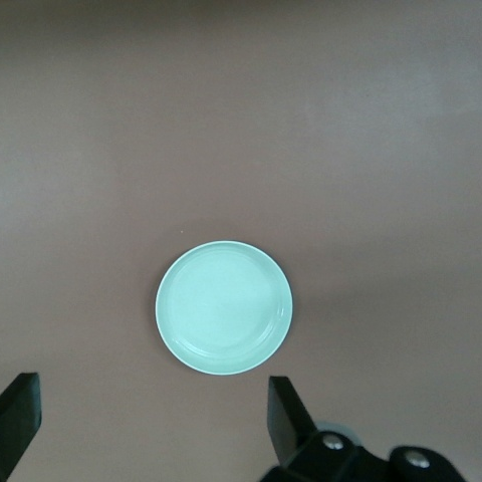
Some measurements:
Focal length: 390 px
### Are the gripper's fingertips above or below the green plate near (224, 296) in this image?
Below.

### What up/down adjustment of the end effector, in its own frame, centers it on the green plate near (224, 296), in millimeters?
down by 68

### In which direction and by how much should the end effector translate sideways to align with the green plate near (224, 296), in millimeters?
right by 76

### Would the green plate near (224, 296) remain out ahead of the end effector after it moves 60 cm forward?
No.

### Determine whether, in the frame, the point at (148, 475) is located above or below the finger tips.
Below.

